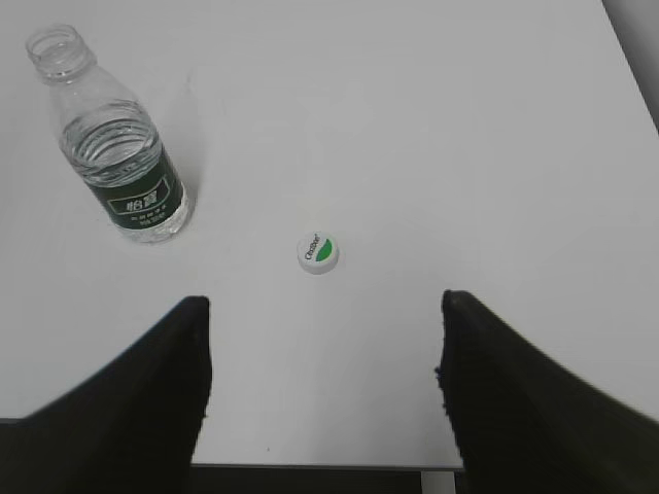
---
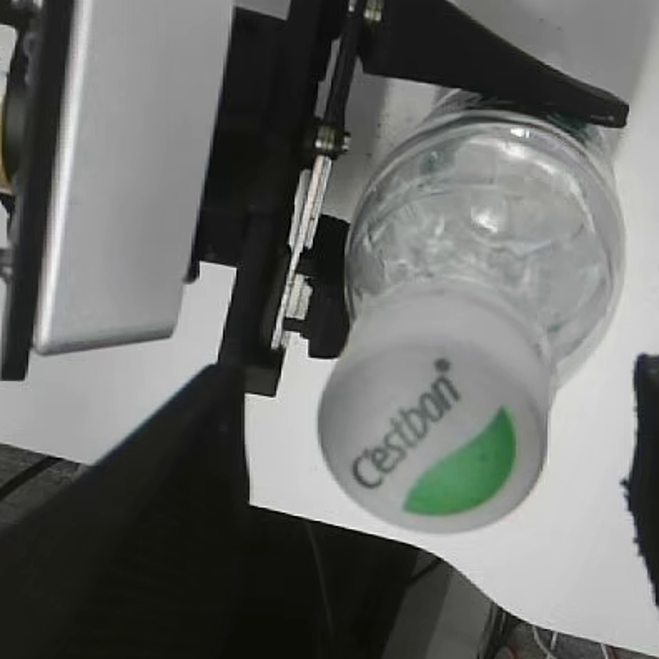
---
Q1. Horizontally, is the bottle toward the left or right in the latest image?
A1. Right

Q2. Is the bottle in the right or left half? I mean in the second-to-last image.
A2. Left

